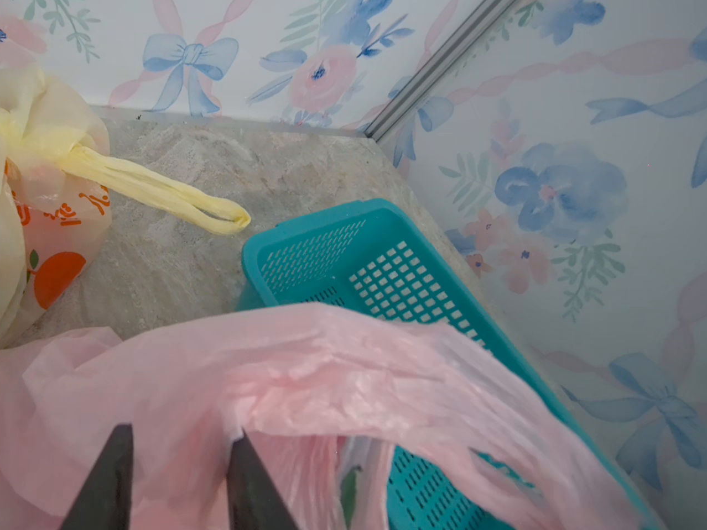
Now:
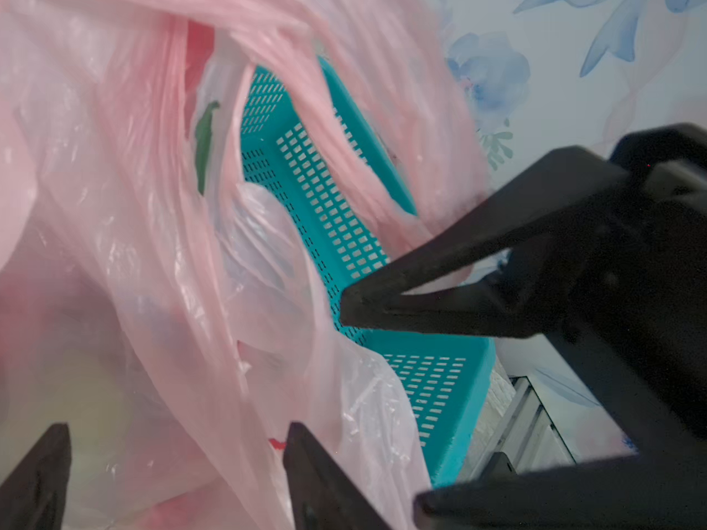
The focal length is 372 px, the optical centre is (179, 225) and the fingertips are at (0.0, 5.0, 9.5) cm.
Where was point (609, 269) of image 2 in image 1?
out of view
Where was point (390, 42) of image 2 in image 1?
[520, 442]
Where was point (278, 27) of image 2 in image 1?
[437, 441]
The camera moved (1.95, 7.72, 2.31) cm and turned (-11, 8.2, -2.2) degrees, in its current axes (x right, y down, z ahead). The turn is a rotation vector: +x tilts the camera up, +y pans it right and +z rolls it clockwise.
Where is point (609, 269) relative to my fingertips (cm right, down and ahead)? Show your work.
In image 1: out of view, so can't triangulate
Depth ~ 11.5 cm
Right of the camera = (x - centre x) * depth / focal length = (609 - 179) * 11.5 / 372 = 13.3 cm
Down from the camera = (y - centre y) * depth / focal length = (269 - 225) * 11.5 / 372 = 1.4 cm
Offset = (right, down, depth) - fingertips = (13.3, 1.4, 11.5) - (0.0, 5.0, 9.5) = (13.3, -3.6, 2.0) cm
Between the fingers? no
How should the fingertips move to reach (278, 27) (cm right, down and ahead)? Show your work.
In image 1: (437, 441)
Lens distortion: small
With the camera's turn undone = (437, 441) rotated by (11, -8.2, 2.2) degrees = (342, 349)
Parallax in y = 349 - 27 = 322 px
Pixels from centre = 349 - 225 = 124 px
Depth = (focal length * move down - pixels from centre * move ahead) / parallax = (372 * 7.72 - 124 * 2.31) / 322 = (2871.84 - 286.44) / 322 = 2585.4 / 322 = 8.0 cm
Right of the camera ~ 2.1 cm
Down from the camera ~ -4.0 cm
Offset = (right, down, depth) - fingertips = (2.1, -4.0, 8.0) - (0.0, 5.0, 9.5) = (2.1, -9.0, -1.5) cm
Between the fingers? no
